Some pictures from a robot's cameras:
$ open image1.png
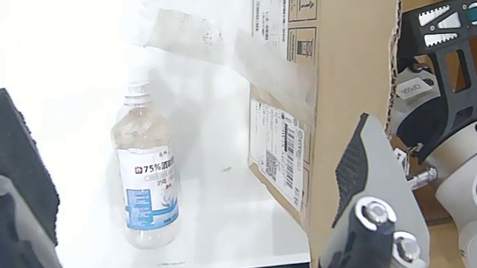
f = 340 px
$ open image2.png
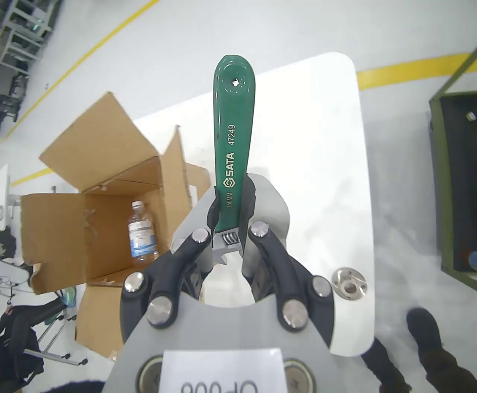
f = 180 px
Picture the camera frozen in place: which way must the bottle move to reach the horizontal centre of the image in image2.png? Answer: right
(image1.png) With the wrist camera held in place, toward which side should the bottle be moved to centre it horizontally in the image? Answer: right
